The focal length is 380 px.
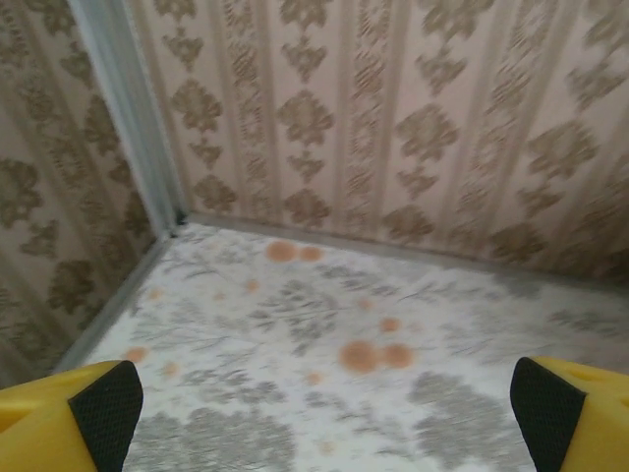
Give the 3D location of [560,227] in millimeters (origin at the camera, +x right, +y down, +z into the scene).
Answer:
(298, -11, 466)

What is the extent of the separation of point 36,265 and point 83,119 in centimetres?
16.8

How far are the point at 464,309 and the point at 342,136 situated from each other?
9.86 inches

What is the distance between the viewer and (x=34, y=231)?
39.2 centimetres

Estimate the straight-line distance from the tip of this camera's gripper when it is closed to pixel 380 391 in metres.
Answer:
0.312

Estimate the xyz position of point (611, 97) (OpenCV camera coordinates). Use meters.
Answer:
(0.280, -0.132, 0.361)

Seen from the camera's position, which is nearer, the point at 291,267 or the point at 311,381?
the point at 311,381

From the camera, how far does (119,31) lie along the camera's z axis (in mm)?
423

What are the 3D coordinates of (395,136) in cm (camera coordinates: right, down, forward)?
(9.0, -11.6, 44.2)

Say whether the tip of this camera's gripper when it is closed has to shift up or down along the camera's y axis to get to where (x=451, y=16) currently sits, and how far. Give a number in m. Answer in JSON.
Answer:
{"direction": "up", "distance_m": 0.238}

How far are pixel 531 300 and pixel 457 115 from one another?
0.238m

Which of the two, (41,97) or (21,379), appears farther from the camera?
(21,379)

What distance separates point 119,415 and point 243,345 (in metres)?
0.337

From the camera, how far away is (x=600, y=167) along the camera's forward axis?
40.7 centimetres

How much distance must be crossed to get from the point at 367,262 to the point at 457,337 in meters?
0.144

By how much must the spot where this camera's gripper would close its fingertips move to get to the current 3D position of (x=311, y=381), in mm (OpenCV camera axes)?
(-9, 111, 290)

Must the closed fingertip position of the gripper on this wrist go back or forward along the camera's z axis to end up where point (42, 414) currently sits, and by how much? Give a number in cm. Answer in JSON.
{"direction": "back", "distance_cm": 2.7}

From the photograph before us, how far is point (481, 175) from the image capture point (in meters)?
0.447

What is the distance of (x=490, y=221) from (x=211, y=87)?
15.10 inches

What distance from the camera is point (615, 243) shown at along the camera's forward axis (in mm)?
461

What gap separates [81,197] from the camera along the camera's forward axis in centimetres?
44.3

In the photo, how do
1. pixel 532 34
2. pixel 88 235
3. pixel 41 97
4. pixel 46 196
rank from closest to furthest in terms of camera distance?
pixel 532 34
pixel 41 97
pixel 46 196
pixel 88 235

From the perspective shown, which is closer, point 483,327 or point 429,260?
point 483,327

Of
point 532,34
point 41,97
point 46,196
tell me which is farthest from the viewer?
point 46,196

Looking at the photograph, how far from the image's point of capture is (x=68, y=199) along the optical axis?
427 mm

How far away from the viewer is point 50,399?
0.071 metres

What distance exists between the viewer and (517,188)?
0.446 meters
